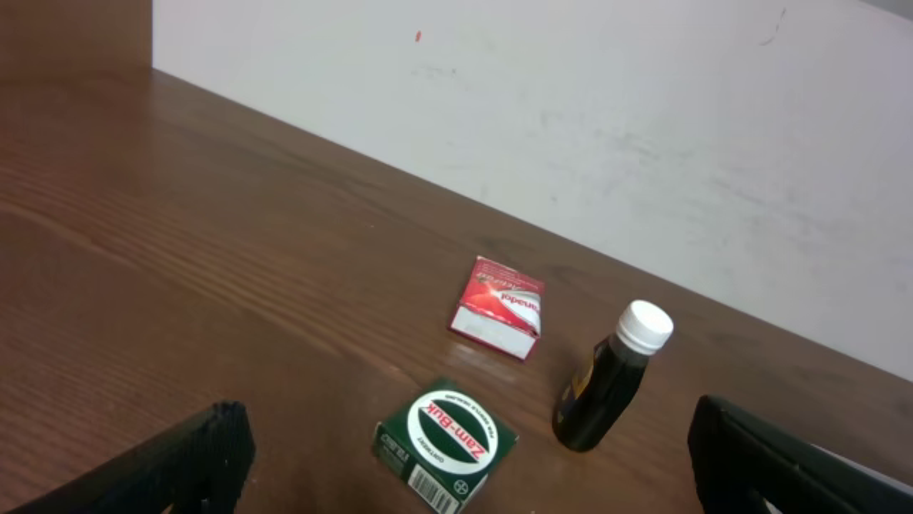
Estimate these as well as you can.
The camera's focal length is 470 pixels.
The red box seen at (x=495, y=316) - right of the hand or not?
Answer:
Yep
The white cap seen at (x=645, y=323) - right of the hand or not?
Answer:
Yep
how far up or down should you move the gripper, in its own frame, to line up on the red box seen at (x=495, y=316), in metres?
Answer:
0.13 m down
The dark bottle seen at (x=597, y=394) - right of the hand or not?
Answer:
Yep
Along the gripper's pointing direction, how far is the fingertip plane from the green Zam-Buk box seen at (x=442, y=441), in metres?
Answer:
0.12 m
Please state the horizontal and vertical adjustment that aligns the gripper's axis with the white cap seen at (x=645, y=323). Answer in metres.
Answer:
0.11 m to the right, then 0.08 m down
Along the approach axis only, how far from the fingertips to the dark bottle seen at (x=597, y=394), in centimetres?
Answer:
16 cm
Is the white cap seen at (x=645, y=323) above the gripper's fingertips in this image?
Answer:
Yep
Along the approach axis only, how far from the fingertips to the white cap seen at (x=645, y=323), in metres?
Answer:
0.16 m
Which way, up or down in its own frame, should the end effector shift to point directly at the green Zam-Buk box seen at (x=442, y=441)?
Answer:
Down
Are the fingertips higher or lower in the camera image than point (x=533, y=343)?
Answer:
Lower
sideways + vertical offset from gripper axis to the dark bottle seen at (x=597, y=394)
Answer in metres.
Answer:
0.09 m to the right, then 0.14 m down
